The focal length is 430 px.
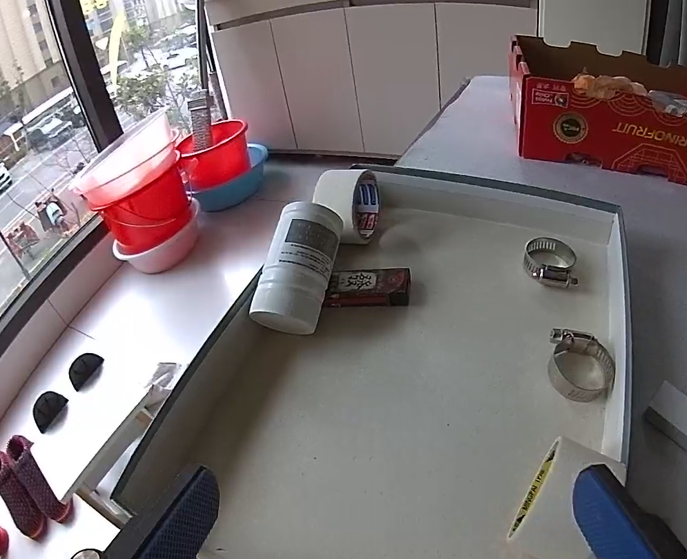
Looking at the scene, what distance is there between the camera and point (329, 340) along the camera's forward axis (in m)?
0.24

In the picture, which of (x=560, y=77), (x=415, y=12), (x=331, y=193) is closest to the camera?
(x=331, y=193)

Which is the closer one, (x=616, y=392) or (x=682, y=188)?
(x=616, y=392)

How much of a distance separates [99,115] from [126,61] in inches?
9.54

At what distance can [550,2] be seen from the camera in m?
0.76

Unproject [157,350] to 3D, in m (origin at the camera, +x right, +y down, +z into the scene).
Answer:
(-0.498, 0.171, 1.043)

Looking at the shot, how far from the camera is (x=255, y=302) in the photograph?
0.23 m

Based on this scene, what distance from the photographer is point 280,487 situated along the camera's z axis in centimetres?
17.9

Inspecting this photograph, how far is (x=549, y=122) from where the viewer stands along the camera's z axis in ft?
1.14

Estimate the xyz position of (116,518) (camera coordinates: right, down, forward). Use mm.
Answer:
(-481, 452, 670)

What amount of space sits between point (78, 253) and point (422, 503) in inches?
56.40

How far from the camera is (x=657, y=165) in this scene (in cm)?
32.8

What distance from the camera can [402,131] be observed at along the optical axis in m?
1.36

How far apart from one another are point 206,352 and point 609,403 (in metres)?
0.21

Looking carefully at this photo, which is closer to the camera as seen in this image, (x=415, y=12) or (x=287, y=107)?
(x=415, y=12)

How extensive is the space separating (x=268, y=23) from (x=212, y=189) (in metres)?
0.62

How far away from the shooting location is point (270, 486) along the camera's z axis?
180 mm

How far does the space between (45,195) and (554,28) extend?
5.111 feet

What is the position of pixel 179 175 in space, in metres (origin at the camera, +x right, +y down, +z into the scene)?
(-0.520, -0.340, 1.255)

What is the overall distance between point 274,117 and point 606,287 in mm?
1523

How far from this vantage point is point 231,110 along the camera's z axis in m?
1.62

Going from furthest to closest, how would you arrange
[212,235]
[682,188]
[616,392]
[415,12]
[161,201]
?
1. [212,235]
2. [161,201]
3. [415,12]
4. [682,188]
5. [616,392]

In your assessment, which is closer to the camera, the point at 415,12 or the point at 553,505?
the point at 553,505
